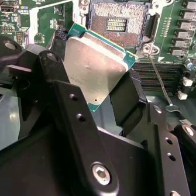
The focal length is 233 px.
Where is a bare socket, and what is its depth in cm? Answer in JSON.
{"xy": [116, 24], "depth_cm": 23.8}
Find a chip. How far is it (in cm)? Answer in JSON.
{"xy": [92, 63], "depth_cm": 14.6}
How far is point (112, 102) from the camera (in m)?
0.15
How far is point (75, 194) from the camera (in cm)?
6.3
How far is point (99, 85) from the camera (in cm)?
15.4
